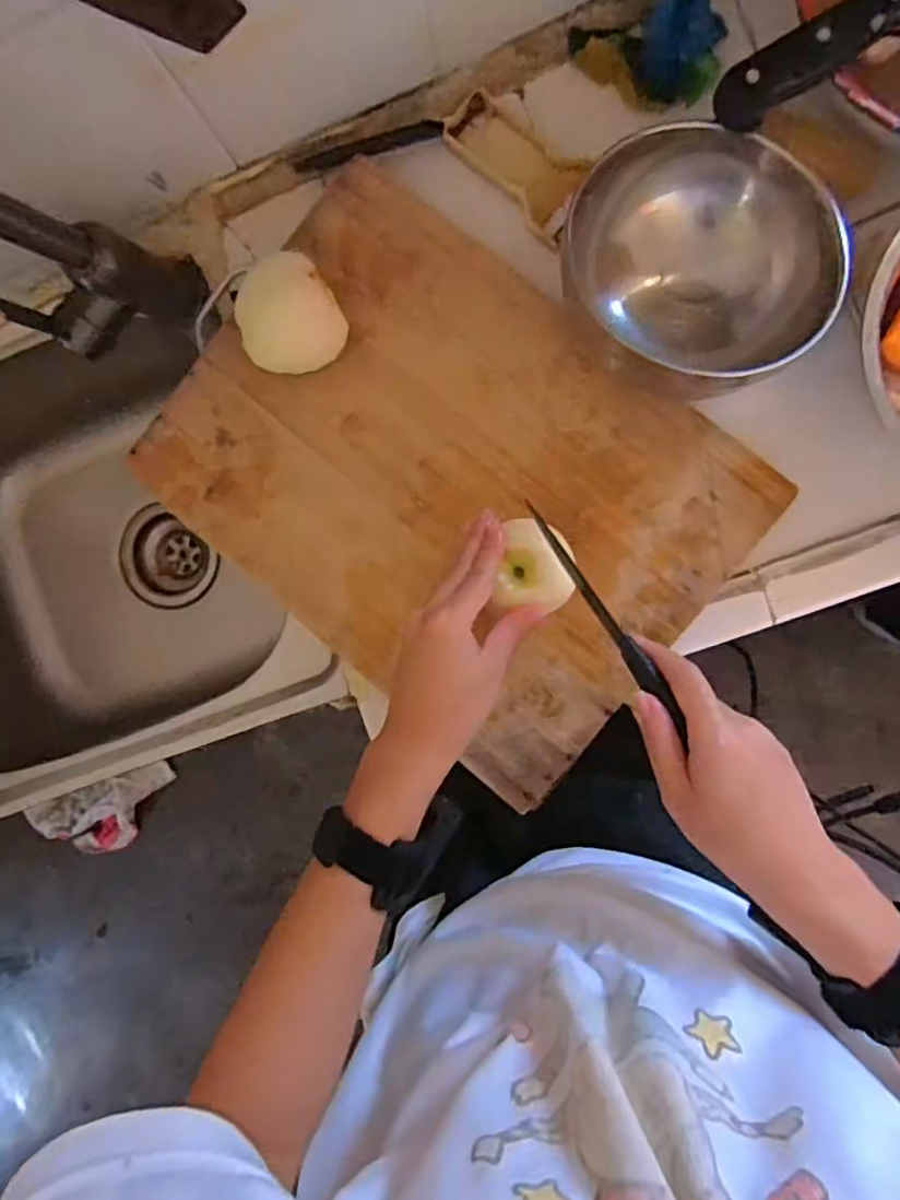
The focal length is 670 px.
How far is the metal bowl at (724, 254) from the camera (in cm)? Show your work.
Edges: (560, 254), (853, 254)
True size ≈ 17.6 cm
Size in pixels = 853 − 560 = 293 px
Depth = focal length × true size ÷ size in pixels = 670 × 17.6 ÷ 293 = 40.2 cm
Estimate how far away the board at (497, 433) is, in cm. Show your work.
Edges: (287, 244), (717, 594)
True size ≈ 37.6 cm
Size in pixels = √((717 − 287)² + (594 − 244)²) = 554 px
Depth = focal length × true size ÷ size in pixels = 670 × 37.6 ÷ 554 = 45.5 cm
